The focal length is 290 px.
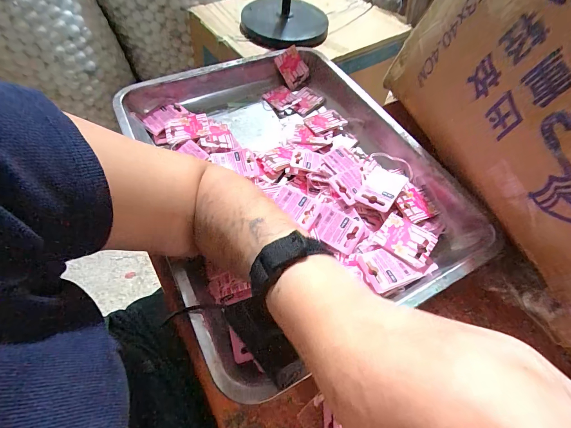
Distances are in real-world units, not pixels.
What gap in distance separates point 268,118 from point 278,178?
133 mm

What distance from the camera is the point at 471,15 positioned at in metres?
0.310

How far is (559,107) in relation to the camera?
0.234 metres

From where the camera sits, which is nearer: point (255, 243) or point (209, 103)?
point (255, 243)

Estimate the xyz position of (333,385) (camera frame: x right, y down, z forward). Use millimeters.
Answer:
(21, 74, 127)

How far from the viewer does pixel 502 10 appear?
27.2 centimetres

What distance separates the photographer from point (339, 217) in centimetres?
36.2

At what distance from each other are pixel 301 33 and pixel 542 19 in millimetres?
938

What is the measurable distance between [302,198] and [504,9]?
0.265 meters

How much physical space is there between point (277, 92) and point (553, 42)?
364mm

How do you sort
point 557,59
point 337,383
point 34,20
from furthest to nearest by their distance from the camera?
point 34,20 > point 557,59 > point 337,383

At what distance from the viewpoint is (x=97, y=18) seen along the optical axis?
3.304 ft

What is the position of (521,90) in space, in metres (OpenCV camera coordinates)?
(0.212, -0.111, 0.263)

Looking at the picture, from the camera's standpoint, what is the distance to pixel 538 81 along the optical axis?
0.247 meters

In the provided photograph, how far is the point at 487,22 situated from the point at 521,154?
0.136 metres

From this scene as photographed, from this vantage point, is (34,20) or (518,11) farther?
(34,20)

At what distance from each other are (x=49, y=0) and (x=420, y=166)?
1092mm

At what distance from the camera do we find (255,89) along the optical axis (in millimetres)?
503

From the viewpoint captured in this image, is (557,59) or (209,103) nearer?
(557,59)

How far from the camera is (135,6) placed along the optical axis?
109.2 centimetres

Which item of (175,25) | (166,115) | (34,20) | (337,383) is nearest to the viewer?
(337,383)

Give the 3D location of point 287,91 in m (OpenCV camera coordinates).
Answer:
(0.004, -0.214, 0.512)

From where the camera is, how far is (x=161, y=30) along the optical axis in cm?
122.4
